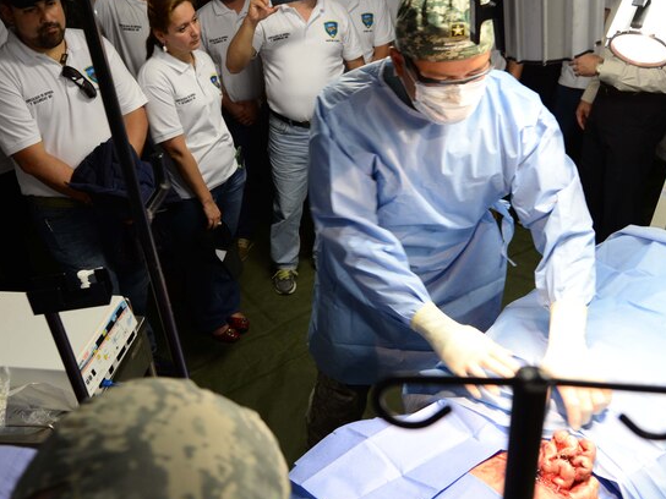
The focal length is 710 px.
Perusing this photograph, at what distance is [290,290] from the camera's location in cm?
425

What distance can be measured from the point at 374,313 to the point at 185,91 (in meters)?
1.65

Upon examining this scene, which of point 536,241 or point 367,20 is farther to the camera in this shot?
point 367,20

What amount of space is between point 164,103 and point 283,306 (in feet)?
4.61

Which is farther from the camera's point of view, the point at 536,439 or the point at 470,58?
the point at 470,58

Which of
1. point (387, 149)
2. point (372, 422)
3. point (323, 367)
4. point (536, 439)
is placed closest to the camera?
point (536, 439)

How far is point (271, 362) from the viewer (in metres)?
3.70

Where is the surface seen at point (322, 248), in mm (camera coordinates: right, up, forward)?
(-36, 3, 2465)

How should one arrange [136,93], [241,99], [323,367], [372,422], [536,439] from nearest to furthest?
[536,439] < [372,422] < [323,367] < [136,93] < [241,99]

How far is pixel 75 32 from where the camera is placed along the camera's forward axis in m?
3.14

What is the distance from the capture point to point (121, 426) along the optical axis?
2.54 feet

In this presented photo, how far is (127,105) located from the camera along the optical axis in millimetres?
3126

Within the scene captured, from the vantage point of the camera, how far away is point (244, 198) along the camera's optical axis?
4705mm

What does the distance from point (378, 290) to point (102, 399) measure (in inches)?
50.9

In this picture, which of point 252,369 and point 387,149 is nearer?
point 387,149

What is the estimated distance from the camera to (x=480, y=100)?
2.18 meters

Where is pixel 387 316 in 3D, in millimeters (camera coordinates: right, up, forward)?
(181, -221, 2354)

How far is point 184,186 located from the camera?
351 cm

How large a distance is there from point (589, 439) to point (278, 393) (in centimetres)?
202

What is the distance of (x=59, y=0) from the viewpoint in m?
2.88

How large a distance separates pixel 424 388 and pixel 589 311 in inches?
22.3

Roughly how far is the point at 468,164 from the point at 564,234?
0.36 meters

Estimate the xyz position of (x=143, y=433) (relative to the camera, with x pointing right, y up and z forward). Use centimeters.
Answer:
(-20, -20, 77)
